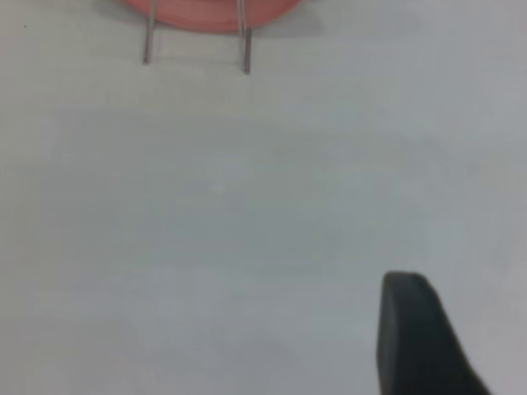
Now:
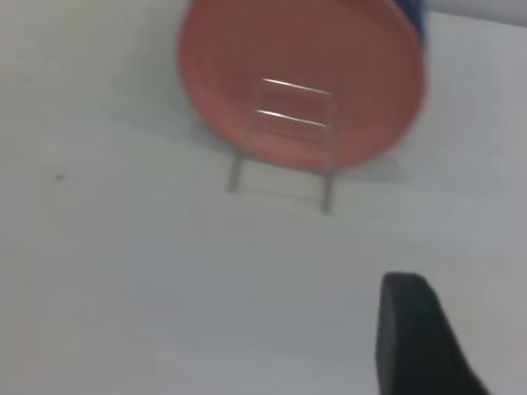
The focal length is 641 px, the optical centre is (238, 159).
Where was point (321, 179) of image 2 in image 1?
[238, 39]
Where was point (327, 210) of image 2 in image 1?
[247, 70]
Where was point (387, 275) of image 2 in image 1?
[312, 127]
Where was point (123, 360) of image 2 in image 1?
[48, 242]
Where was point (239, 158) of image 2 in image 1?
[149, 28]
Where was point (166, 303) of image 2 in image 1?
[88, 182]
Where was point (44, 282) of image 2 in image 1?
out of view
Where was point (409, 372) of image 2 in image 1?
on the gripper
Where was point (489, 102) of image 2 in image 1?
out of view
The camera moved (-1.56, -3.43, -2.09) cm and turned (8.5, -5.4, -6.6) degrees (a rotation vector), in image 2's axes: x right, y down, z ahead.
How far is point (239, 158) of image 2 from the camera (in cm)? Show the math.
Match in image 1: (149, 28)
Lens distortion: small
Without the rotation = (149, 28) rotated by (-8.5, 5.4, 6.6) degrees = (221, 120)
Disparity in y = 120 − 158 = -38 px
Pixels from centre = 120 − 159 = -39 px
Depth = (focal length × move down − pixels from centre × move ahead) ÷ disparity = (641 × (-3.43) − (-39) × (-2.09)) ÷ (-38) = (-2198.63 − 81.51) ÷ (-38) = -2280.14 ÷ (-38) = 60.0 cm
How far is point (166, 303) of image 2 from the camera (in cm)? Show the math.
Match in image 1: (88, 182)
Lens distortion: small
Without the rotation = (88, 182) rotated by (-8.5, 5.4, 6.6) degrees = (142, 263)
Disparity in y = 263 − 303 = -40 px
Pixels from centre = 263 − 159 = 104 px
Depth = (focal length × move down − pixels from centre × move ahead) ÷ disparity = (641 × (-3.43) − 104 × (-2.09)) ÷ (-40) = (-2198.63 − (-217.36)) ÷ (-40) = -1981.27 ÷ (-40) = 49.5 cm
